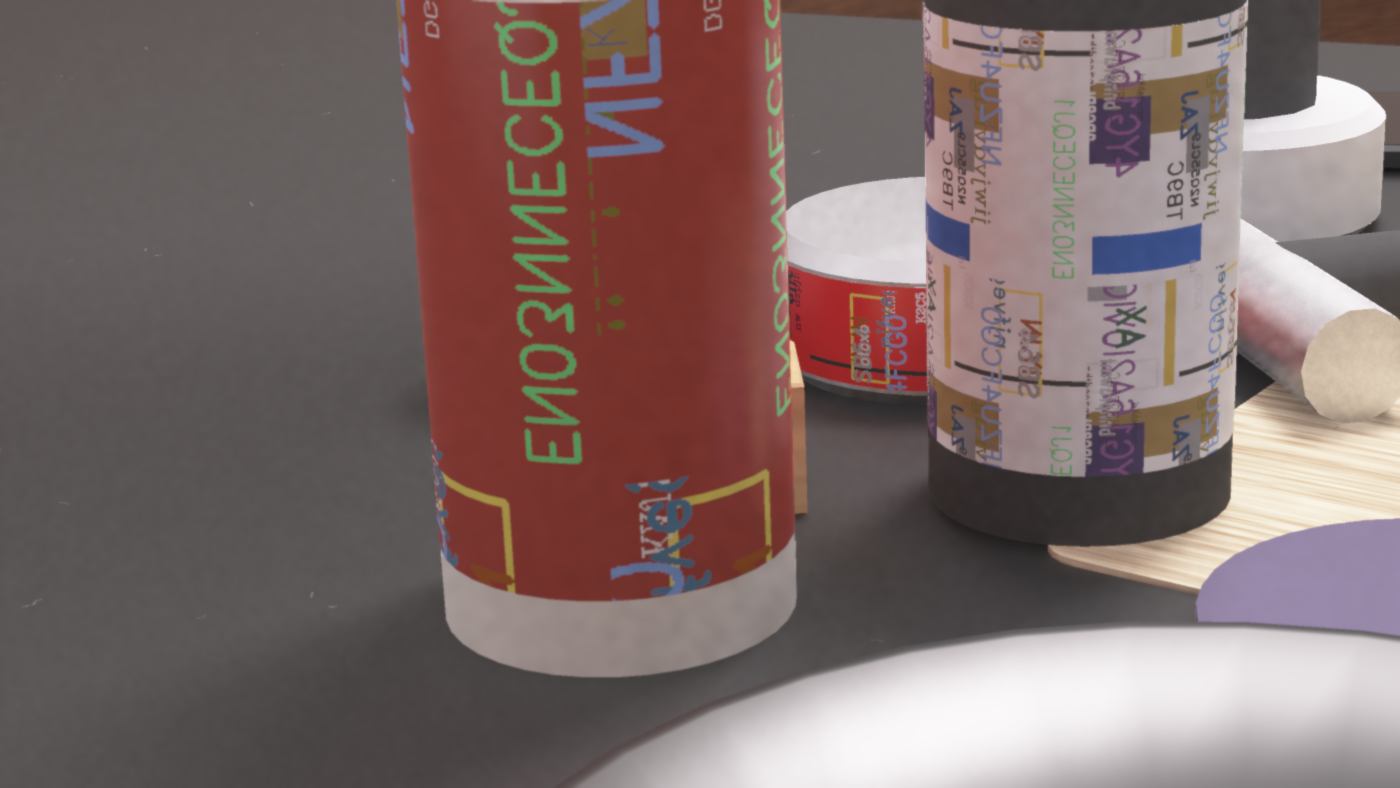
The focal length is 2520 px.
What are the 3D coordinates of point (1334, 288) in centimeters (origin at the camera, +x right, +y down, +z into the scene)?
(14.3, -2.4, 56.6)

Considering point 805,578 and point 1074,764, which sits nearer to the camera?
point 1074,764

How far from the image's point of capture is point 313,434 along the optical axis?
584 mm

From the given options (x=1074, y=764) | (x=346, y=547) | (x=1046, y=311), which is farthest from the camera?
(x=346, y=547)

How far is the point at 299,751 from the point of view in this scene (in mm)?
433

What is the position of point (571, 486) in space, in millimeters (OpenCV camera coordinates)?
(-23, 16, 444)

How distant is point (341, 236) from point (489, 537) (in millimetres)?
306

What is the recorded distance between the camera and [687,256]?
0.434 metres

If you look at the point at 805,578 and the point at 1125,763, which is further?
the point at 805,578

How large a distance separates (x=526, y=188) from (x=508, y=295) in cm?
2.0

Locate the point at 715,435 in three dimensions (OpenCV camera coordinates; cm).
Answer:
(0.3, 0.7, 44.7)

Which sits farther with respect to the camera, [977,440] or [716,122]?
[977,440]

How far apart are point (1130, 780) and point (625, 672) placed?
10.5cm

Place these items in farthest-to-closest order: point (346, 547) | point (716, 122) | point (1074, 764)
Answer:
point (346, 547) > point (716, 122) > point (1074, 764)

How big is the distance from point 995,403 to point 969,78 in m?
0.065

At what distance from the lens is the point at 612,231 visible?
1.405 ft

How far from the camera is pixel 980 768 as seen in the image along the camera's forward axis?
389 millimetres

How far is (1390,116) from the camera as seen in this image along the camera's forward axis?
79.3cm

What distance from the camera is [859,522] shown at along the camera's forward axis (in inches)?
20.48

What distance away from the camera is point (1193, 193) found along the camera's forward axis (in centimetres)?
48.1

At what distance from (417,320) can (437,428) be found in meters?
0.205

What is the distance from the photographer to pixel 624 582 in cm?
45.0

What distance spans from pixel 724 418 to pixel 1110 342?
0.085 m
